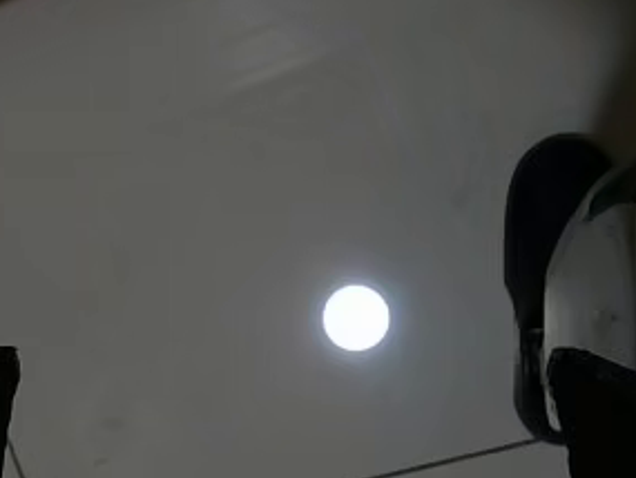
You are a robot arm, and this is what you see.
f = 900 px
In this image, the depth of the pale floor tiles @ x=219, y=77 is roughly 591mm.
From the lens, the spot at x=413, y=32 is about 570mm away.
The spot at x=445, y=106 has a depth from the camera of 575mm.
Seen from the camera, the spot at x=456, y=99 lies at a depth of 574mm.
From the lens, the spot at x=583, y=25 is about 558mm away.
